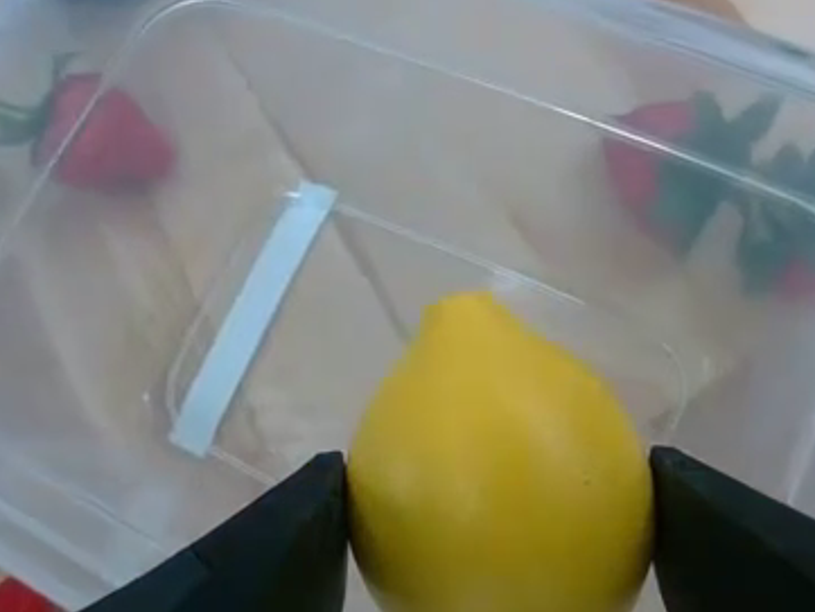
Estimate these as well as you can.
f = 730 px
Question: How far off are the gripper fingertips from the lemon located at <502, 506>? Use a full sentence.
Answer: The separation between the fingertips and the lemon located at <502, 506> measures 2.2 cm.

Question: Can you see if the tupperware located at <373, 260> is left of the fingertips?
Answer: Yes.

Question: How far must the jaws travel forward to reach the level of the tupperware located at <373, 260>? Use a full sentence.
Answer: In the gripper's forward direction, the gap from the tips to the tupperware located at <373, 260> measures 10.5 cm.

